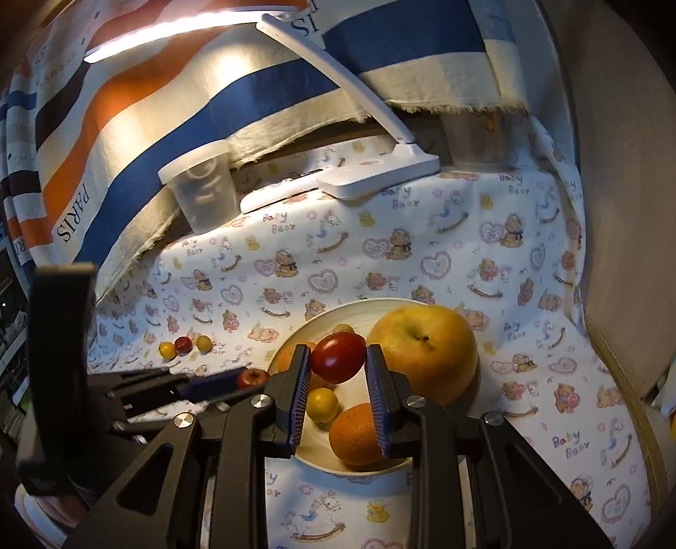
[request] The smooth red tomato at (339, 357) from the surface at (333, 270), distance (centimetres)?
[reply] 19.2
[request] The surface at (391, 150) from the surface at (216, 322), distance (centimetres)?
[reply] 35.3
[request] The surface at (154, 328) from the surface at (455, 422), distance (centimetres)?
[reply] 49.8
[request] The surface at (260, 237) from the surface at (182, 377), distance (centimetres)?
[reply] 17.8
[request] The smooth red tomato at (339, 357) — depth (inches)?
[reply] 4.4
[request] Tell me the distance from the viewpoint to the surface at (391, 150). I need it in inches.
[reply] 12.4
